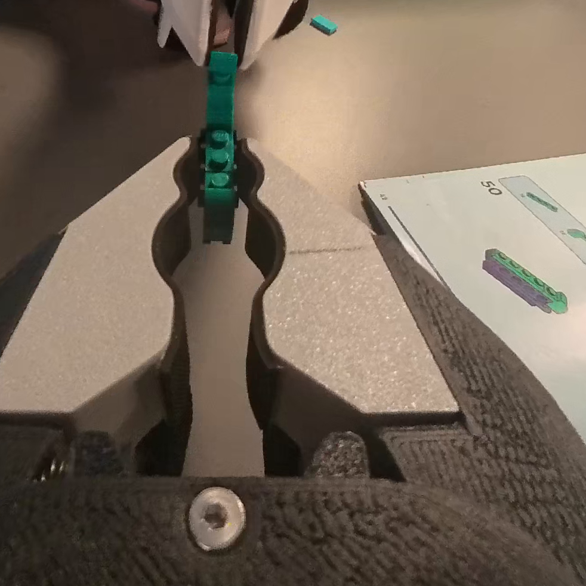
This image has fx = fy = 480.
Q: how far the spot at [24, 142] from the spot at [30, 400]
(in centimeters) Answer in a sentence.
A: The actual distance between the spot at [24, 142] and the spot at [30, 400] is close to 17.9 cm.
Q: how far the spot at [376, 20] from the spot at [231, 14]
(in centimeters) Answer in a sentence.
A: The actual distance between the spot at [376, 20] and the spot at [231, 14] is close to 15.5 cm.
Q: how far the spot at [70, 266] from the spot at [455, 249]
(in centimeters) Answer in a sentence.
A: The actual distance between the spot at [70, 266] and the spot at [455, 249] is close to 16.3 cm.
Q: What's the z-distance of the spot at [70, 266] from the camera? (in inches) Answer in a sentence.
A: From the viewpoint of this photo, the spot at [70, 266] is 3.3 in away.
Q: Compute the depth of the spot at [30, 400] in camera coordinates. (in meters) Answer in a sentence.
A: The camera is separated from the spot at [30, 400] by 0.066 m.
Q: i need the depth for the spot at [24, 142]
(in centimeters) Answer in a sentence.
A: The estimated depth of the spot at [24, 142] from the camera is 19.7 cm.
